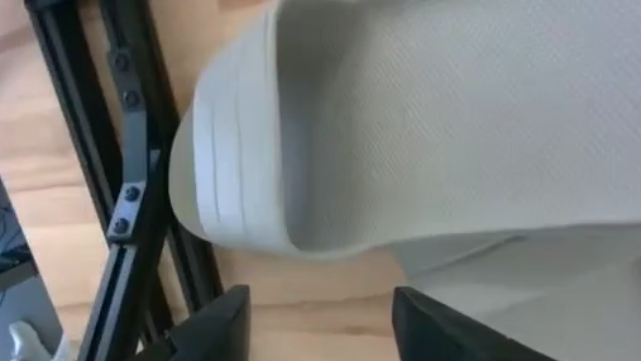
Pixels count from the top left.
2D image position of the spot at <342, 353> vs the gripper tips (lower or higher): Lower
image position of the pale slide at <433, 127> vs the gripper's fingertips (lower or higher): Higher
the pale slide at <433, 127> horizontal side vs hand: Right
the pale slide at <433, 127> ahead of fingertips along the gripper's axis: 5.2 cm
